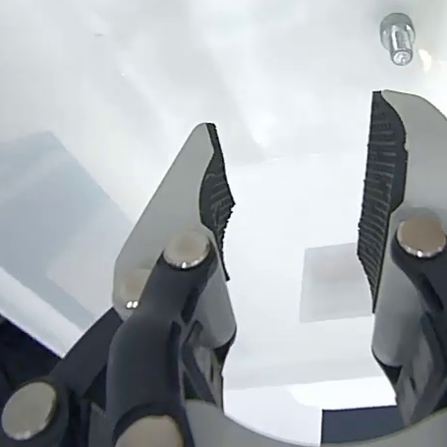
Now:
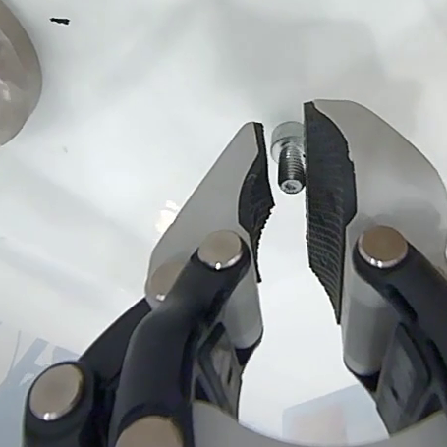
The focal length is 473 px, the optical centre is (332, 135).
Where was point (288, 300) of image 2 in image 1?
[306, 184]
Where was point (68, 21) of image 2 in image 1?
out of view
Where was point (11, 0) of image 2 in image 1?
out of view
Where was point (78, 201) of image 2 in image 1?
[188, 24]
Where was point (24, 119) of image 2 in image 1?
out of view
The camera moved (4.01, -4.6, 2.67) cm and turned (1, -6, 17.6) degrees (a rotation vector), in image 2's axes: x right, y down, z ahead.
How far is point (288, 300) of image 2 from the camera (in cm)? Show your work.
Same point in image 1: (306, 184)
Lens distortion: small
With the camera's turn undone = (306, 184) rotated by (-1, 6, -17.6) degrees = (372, 190)
Disparity in y = 190 - 300 = -110 px
Pixels from centre = 190 - 135 = 55 px
Depth = (focal length * move down - pixels from centre * move ahead) / disparity = (473 * (-4.6) - 55 * 2.67) / (-110) = (-2175.8 - 146.85) / (-110) = -2322.65 / (-110) = 21.1 cm
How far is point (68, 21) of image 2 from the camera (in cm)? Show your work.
Same point in image 1: out of view, so can't triangulate
Depth by eye: about 11.8 cm
